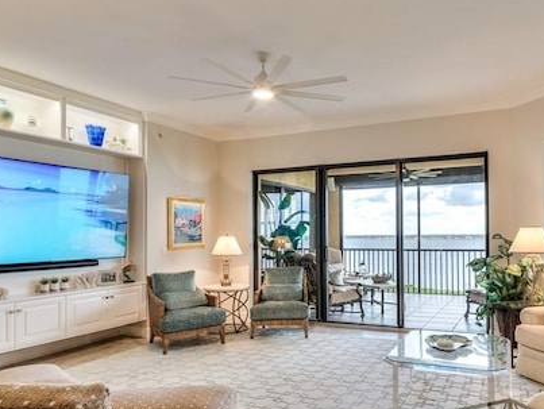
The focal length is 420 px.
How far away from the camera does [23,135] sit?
463 centimetres

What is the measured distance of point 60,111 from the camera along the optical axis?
4.87 metres

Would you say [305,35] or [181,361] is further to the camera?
[181,361]

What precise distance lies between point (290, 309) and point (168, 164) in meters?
2.54

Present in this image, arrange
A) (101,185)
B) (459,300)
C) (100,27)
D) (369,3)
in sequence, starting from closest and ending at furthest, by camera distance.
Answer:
(369,3)
(100,27)
(101,185)
(459,300)

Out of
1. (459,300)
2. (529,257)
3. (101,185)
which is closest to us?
(529,257)

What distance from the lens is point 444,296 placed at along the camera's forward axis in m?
7.32

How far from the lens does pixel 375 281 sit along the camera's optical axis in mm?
6189

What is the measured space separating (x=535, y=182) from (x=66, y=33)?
4631 millimetres

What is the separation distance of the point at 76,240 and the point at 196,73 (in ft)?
7.60

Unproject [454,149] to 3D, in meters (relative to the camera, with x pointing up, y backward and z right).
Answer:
(0.69, -4.98, 2.27)

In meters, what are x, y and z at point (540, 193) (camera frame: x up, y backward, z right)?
(0.12, -4.26, 2.96)

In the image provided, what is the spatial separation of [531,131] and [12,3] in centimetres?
476

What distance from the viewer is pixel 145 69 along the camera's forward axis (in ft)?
13.8

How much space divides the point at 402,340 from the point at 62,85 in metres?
4.23

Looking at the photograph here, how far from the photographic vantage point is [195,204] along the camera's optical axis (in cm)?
623

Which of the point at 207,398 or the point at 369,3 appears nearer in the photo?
the point at 207,398

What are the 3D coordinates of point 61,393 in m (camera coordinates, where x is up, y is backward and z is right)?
(-0.48, -1.11, -0.52)

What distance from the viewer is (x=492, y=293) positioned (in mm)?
4014

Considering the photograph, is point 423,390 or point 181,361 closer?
point 423,390

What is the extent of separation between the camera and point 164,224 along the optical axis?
577 centimetres

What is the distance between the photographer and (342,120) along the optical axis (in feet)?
18.8

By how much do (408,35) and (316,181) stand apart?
2994mm
